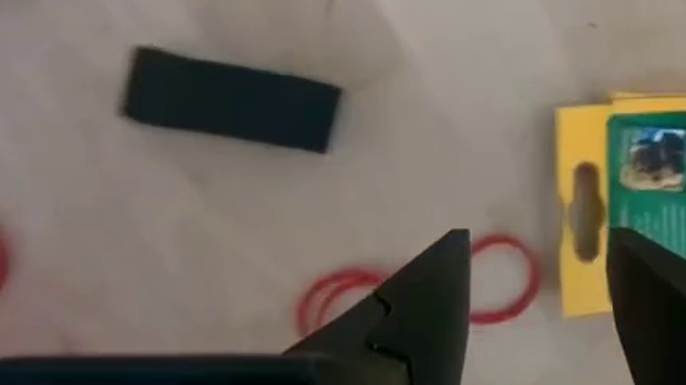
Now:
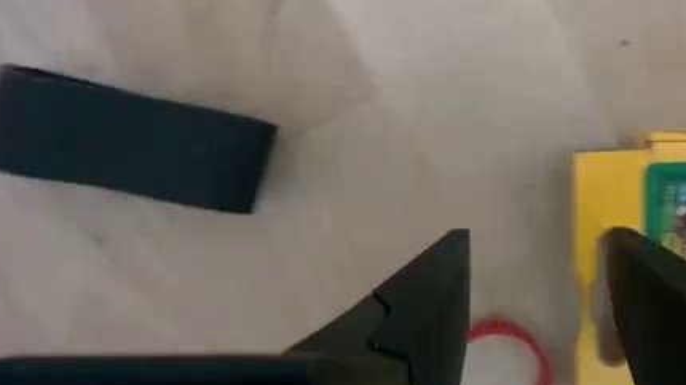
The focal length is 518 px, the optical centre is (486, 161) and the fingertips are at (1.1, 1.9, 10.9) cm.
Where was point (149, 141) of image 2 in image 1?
[248, 100]
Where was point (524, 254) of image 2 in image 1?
[519, 185]
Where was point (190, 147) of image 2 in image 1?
[280, 104]
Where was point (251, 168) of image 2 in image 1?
[323, 121]
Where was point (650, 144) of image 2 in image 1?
[611, 101]
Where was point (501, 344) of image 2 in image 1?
[500, 252]
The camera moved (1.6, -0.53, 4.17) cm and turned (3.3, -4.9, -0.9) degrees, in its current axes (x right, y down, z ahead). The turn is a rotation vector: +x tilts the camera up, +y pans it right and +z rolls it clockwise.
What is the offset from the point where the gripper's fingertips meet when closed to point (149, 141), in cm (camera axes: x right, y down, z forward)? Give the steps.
Match in image 1: (248, 100)
Lens distortion: small
Without the rotation = (248, 100) rotated by (-3.3, 4.9, 0.9) degrees = (302, 128)
Parallax in x = 302 - 149 = 153 px
Pixels from centre = 302 - 486 = -184 px
Depth = (focal length × move right - pixels from centre × move ahead) / parallax = (518 × 1.6 - (-184) × 4.17) / 153 = (828.8 - (-767.28)) / 153 = 1596.08 / 153 = 10.4 cm
Right of the camera = (x - centre x) × depth / focal length = (149 - 486) × 10.4 / 518 = -6.8 cm
Down from the camera = (y - centre y) × depth / focal length = (141 - 161) × 10.4 / 518 = -0.4 cm
From the fingertips = (right, down, depth) - fingertips = (-6.8, -0.4, 10.4) - (1.1, 1.9, 10.9) = (-7.9, -2.3, -0.5) cm
Is that point where the fingertips would close? no
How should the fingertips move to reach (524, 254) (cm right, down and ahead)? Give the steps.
Match in image 1: (519, 185)
Lens distortion: small
Without the rotation = (519, 185) rotated by (-3.3, 4.9, 0.9) degrees = (563, 216)
Parallax in x = 563 - 524 = 39 px
Pixels from centre = 563 - 486 = 77 px
Depth = (focal length × move right - pixels from centre × move ahead) / parallax = (518 × 1.6 - 77 × 4.17) / 39 = (828.8 - 321.09) / 39 = 507.71 / 39 = 13.0 cm
Right of the camera = (x - centre x) × depth / focal length = (524 - 486) × 13.0 / 518 = 1.0 cm
Down from the camera = (y - centre y) × depth / focal length = (254 - 161) × 13.0 / 518 = 2.3 cm
From the fingertips = (right, down, depth) - fingertips = (1.0, 2.3, 13.0) - (1.1, 1.9, 10.9) = (-0.1, 0.4, 2.1) cm
Is that point where the fingertips would close? no
